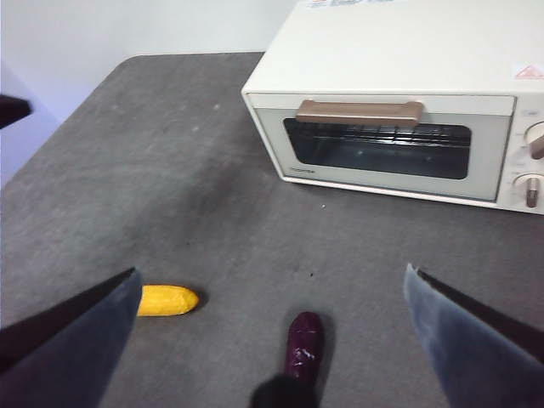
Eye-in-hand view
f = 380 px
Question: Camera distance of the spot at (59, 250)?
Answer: ~686 millimetres

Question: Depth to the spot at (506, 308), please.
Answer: ~421 millimetres

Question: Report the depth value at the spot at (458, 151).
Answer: ~423 millimetres

